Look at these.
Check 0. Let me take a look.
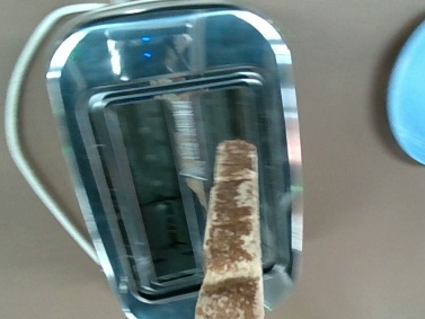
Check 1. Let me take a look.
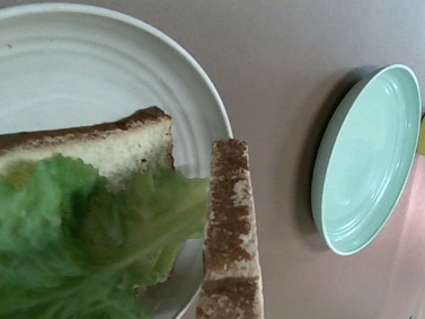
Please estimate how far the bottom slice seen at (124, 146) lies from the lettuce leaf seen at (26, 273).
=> about 7.6 cm
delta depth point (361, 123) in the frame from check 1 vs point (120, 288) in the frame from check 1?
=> about 19.5 cm
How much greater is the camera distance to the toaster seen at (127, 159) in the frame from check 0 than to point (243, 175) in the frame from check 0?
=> about 10.5 cm
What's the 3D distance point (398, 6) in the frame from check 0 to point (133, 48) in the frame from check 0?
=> about 33.6 cm
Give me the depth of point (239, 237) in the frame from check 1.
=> about 15.3 cm
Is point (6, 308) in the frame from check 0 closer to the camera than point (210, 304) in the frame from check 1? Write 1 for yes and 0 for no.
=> 0
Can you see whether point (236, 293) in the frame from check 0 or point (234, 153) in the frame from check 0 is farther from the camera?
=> point (234, 153) in the frame from check 0
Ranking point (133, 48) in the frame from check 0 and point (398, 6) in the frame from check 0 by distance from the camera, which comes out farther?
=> point (398, 6) in the frame from check 0
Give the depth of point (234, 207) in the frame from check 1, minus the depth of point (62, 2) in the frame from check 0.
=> -26.3 cm
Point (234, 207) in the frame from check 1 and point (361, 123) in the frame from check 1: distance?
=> about 30.6 cm
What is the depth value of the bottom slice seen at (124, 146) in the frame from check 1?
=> about 23.4 cm
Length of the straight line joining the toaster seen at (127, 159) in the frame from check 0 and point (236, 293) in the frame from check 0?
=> about 17.4 cm
